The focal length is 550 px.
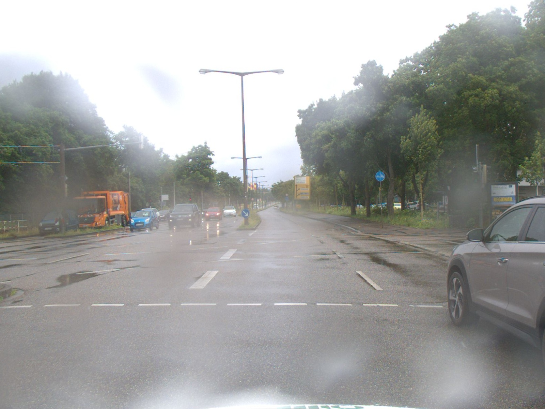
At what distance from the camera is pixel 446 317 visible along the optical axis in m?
7.55

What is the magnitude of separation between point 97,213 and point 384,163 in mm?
25643

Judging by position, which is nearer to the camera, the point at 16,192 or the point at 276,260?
the point at 276,260

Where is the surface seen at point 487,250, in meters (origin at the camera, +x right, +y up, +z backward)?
(2.47, -0.50, -6.24)

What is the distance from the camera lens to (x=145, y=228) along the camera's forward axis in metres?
40.9

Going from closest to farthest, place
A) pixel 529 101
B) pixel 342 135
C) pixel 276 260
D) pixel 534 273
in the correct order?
pixel 534 273
pixel 276 260
pixel 529 101
pixel 342 135

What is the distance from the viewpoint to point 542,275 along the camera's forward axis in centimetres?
498

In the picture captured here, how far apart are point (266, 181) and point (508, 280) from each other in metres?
31.0

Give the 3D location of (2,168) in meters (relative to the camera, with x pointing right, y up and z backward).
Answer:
(-32.35, 4.06, -66.98)

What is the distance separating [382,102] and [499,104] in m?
8.14

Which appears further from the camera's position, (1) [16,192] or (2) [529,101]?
(1) [16,192]

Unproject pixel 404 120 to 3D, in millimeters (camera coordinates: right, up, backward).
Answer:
(10197, 6182, -42067)

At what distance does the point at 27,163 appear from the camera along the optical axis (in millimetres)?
64537

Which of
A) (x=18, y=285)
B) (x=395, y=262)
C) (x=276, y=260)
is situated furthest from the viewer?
(x=276, y=260)

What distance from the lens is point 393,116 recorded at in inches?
1577

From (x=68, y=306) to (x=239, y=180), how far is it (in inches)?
1107

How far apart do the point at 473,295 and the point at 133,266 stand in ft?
28.5

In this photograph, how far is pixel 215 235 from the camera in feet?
119

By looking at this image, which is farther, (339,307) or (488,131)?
(488,131)

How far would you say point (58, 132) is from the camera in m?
77.1

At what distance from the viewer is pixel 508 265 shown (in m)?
5.69

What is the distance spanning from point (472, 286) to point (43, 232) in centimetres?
3838

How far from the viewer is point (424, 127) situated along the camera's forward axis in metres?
33.8
